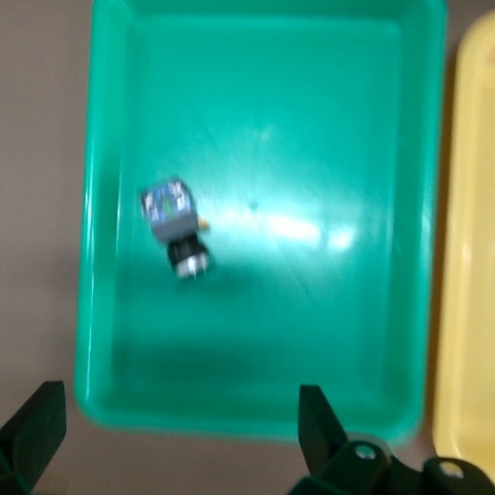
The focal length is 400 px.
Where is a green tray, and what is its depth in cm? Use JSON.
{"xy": [270, 104], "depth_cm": 30.8}
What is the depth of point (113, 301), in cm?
31.5
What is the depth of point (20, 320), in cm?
32.0
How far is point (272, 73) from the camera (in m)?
0.308
